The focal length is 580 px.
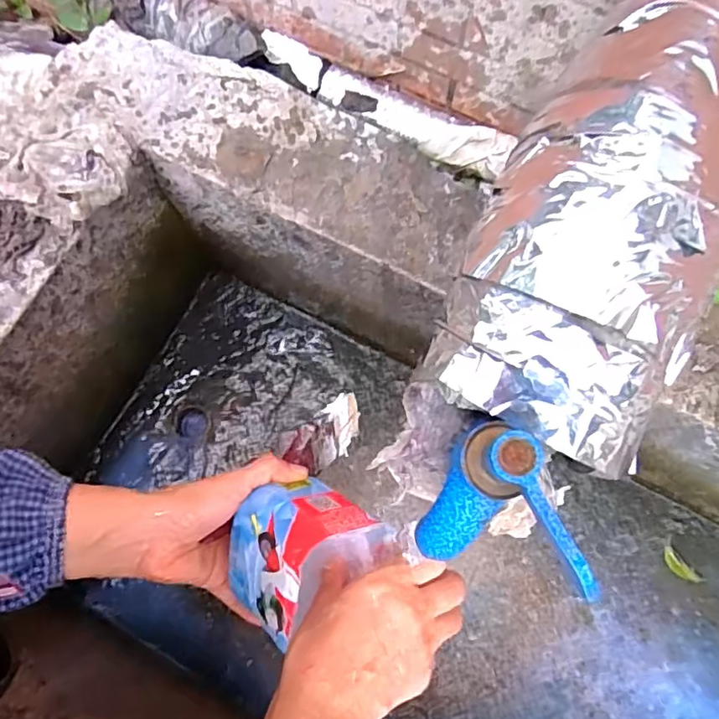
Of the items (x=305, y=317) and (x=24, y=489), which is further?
(x=305, y=317)

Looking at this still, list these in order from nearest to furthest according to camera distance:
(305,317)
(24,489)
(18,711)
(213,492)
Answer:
(24,489), (213,492), (18,711), (305,317)

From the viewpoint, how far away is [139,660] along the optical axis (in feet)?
2.217

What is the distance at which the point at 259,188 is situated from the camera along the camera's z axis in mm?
558

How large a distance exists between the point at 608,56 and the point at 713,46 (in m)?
0.032

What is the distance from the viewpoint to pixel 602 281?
0.620ft

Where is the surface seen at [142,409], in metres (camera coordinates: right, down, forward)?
(-0.305, 0.070, 0.812)

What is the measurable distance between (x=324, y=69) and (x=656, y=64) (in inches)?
25.03

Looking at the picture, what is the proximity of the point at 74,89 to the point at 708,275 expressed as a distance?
2.012 ft

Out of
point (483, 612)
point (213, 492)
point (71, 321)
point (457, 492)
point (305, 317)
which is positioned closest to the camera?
point (457, 492)

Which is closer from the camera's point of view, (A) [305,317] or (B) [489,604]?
(B) [489,604]

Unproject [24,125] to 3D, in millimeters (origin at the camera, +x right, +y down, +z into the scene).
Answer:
(-332, -233, 572)

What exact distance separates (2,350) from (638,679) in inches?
31.32

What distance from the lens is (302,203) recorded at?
1.827 feet

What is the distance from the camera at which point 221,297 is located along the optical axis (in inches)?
33.59

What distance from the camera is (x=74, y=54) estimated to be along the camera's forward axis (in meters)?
0.597

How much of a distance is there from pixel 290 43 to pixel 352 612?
70.7 centimetres

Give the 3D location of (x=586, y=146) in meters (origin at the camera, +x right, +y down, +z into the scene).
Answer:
(0.077, -0.073, 0.197)

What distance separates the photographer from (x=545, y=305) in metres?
0.195

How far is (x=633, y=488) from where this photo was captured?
0.764 meters

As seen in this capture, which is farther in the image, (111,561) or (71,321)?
(71,321)

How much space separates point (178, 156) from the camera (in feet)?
1.863

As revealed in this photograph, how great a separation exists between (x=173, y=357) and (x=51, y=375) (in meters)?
0.233
